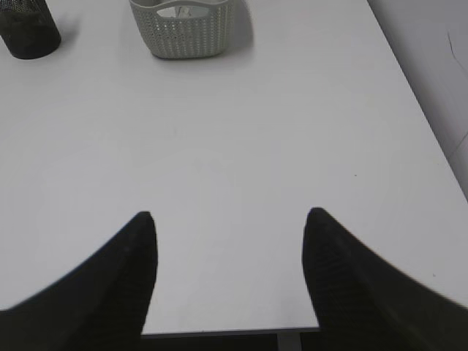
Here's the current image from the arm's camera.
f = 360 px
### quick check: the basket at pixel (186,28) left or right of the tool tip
left

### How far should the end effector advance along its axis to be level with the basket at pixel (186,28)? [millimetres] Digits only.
421

